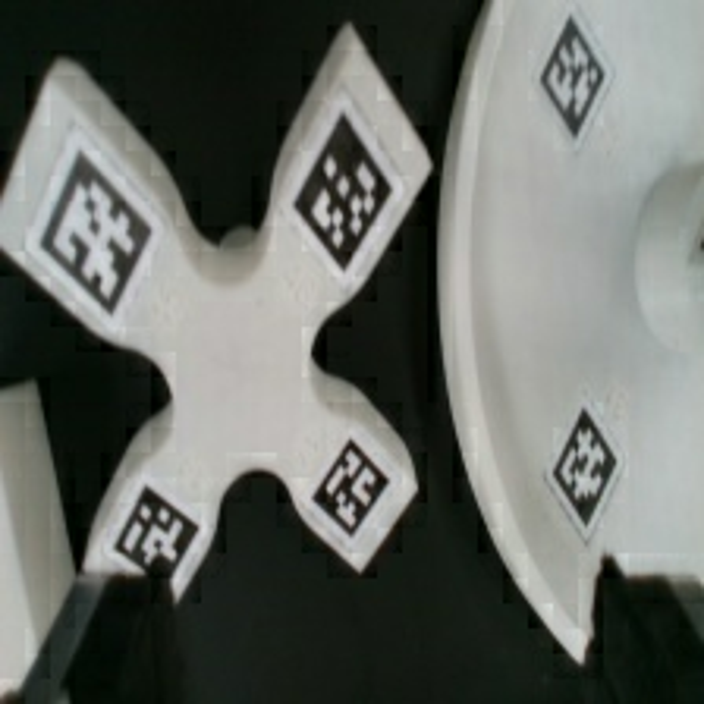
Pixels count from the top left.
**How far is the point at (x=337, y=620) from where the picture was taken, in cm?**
roughly 19.6 cm

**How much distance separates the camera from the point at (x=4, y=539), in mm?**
roughly 150 mm

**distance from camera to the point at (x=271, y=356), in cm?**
roughly 14.9 cm

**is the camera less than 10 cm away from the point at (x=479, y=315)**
no

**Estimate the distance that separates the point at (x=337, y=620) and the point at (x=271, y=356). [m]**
roughly 0.078 m

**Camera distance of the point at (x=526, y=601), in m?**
roughly 0.206 m

